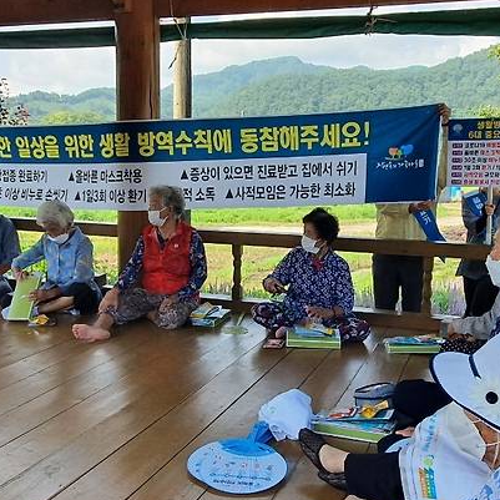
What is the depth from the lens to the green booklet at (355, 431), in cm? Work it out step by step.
Opposite edges: (309, 426), (390, 431)
True size across the line of sight ≈ 33.0 cm
Size in pixels = √((390 - 309)² + (431 - 426)²) = 81 px
Focal length ≈ 620 px
Depth = focal length · true size / size in pixels = 620 · 33.0 / 81 = 252.6 cm
